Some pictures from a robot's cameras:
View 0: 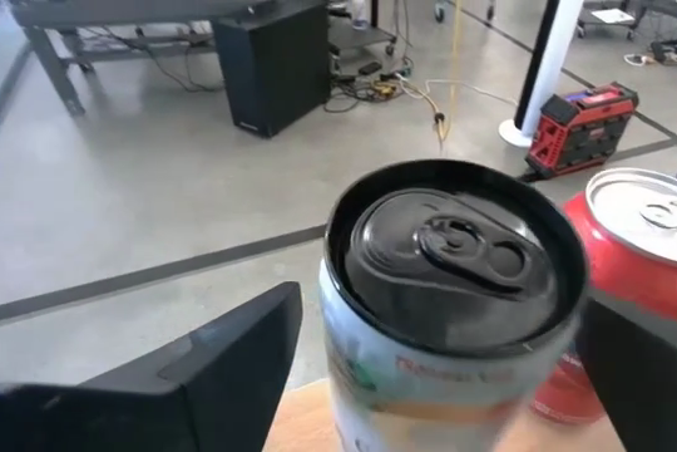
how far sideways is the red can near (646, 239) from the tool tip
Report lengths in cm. 7.7 centimeters right.
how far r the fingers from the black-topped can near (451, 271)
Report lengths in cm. 2.0 centimeters.
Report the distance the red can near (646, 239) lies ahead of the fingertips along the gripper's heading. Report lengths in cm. 3.5 centimeters.
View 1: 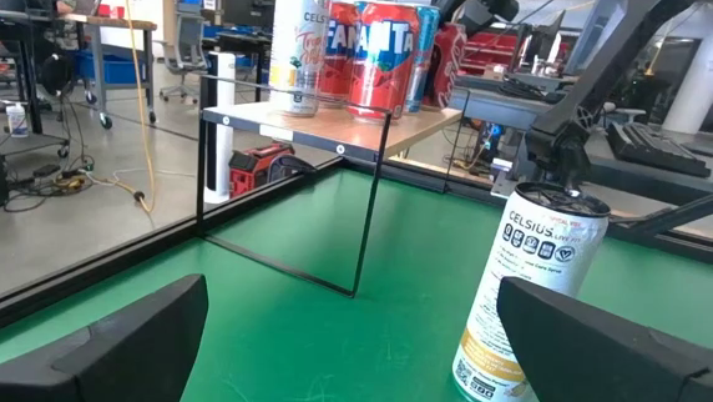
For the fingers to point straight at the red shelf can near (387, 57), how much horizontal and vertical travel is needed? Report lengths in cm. 6.3 centimeters right, then 7.5 centimeters up.
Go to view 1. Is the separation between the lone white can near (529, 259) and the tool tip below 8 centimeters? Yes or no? No.
